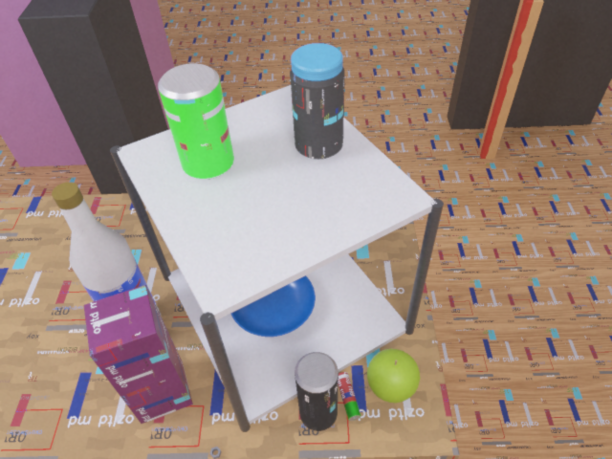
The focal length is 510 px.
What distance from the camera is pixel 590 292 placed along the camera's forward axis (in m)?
1.772

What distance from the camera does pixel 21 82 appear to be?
199.3 cm

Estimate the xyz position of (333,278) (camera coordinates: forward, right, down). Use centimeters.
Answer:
(85.7, 4.6, 8.2)

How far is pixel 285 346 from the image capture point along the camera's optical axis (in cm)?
77.7

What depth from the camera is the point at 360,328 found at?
79.3 centimetres

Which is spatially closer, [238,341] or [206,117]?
[206,117]

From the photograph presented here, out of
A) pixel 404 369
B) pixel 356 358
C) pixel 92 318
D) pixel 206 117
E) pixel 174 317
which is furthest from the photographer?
pixel 174 317

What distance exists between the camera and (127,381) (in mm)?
629

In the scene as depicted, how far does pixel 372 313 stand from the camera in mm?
810

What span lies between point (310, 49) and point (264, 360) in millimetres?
446

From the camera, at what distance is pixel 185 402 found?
2.362 ft

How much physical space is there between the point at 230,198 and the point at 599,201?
1.921 meters

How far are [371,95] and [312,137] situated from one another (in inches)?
82.04

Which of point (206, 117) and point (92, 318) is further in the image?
point (92, 318)

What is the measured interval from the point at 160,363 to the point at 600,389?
1440mm

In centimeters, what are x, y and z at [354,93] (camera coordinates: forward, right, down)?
(260.4, 24.5, -69.2)

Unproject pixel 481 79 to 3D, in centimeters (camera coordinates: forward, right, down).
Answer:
(217.9, 74.6, -63.6)

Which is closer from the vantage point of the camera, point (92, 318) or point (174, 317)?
point (92, 318)

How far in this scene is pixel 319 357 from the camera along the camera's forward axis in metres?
0.629

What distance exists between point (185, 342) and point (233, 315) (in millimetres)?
89

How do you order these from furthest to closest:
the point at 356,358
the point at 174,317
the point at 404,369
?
the point at 174,317
the point at 356,358
the point at 404,369

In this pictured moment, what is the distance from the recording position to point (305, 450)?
0.686 meters

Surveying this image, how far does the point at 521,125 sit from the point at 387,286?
1.826 m
